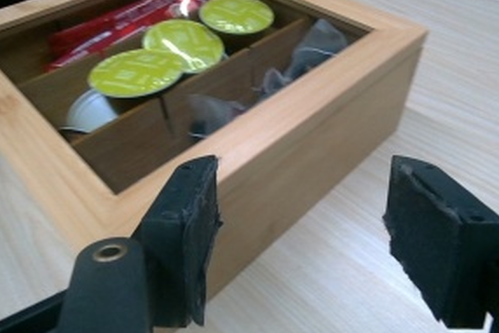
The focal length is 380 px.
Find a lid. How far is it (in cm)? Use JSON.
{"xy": [238, 14], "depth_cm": 27.7}
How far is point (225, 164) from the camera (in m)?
0.161
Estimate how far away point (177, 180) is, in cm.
8.5
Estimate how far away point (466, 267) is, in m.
0.072
